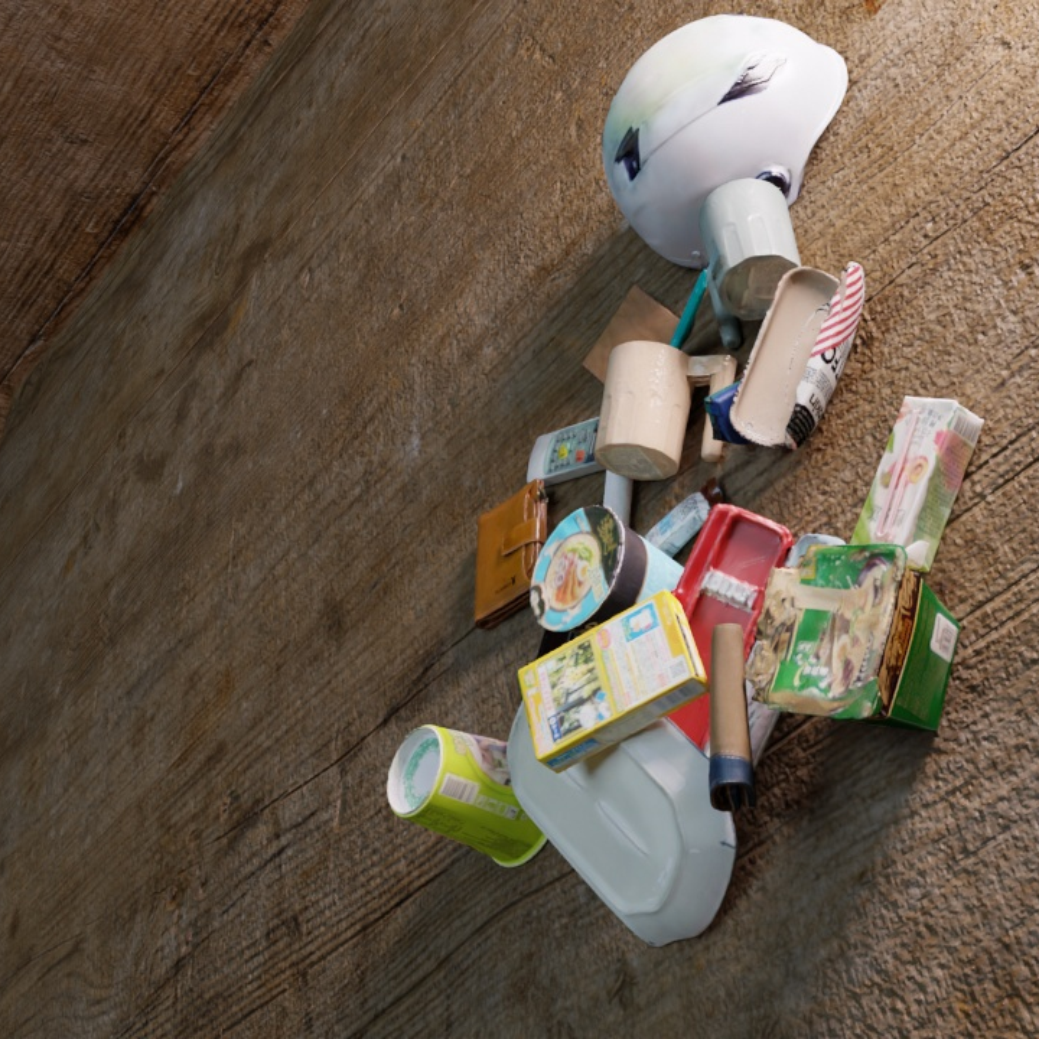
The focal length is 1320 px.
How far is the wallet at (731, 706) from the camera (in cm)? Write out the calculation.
Edge pixels: (730, 623), (732, 813)
Actual size ≈ 13.3 cm
Size in the image = √((732 - 730)² + (813 - 623)²) = 190 px
Distance = focal length × actual size / size in the image = 1320 × 13.3 / 190 = 92.4 cm
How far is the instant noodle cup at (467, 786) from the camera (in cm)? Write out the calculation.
Edge pixels: (389, 767), (546, 842)
Actual size ≈ 15.1 cm
Size in the image = √((546 - 389)² + (842 - 767)²) = 174 px
Distance = focal length × actual size / size in the image = 1320 × 15.1 / 174 = 114.6 cm
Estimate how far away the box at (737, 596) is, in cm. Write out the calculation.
Edge pixels: (777, 523), (693, 742)
Actual size ≈ 18.1 cm
Size in the image = √((777 - 693)² + (742 - 523)²) = 235 px
Distance = focal length × actual size / size in the image = 1320 × 18.1 / 235 = 101.7 cm
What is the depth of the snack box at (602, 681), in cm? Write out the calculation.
Edge pixels: (528, 727), (693, 639)
Actual size ≈ 14.2 cm
Size in the image = √((693 - 528)² + (727 - 639)²) = 187 px
Distance = focal length × actual size / size in the image = 1320 × 14.2 / 187 = 100.2 cm
